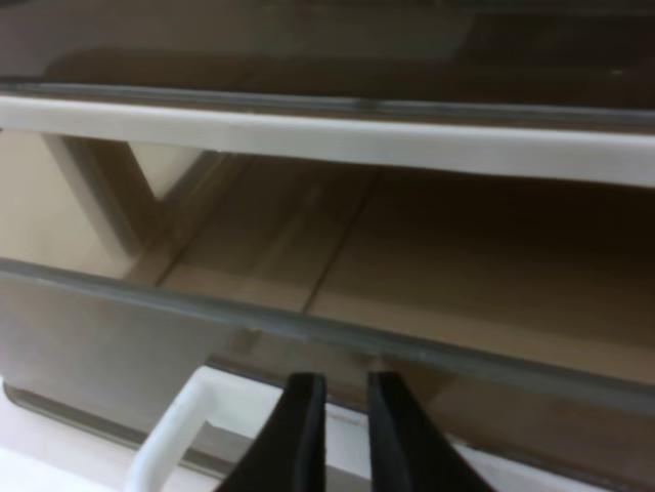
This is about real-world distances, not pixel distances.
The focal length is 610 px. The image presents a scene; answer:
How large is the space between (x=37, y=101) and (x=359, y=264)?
5.46 inches

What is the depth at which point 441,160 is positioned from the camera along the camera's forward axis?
0.434 feet

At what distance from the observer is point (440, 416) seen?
123 millimetres

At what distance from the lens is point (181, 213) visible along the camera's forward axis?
295 millimetres

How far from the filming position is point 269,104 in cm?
14.5

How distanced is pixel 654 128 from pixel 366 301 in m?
0.143

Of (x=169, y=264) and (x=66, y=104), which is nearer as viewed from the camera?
(x=66, y=104)

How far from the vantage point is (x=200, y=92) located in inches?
6.03

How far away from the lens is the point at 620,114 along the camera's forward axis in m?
0.119

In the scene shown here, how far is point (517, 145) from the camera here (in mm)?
124

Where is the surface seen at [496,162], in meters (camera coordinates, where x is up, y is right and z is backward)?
(0.018, 0.035, -0.128)

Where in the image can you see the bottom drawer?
[92,338]

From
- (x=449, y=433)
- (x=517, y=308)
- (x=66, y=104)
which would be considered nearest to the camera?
(x=449, y=433)

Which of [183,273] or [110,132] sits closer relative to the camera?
[110,132]

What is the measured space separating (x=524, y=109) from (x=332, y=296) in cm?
13.6

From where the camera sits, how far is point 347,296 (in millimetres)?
248

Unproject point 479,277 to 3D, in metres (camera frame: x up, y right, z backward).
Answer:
(-0.011, 0.061, -0.244)

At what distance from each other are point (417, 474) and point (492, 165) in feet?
0.231
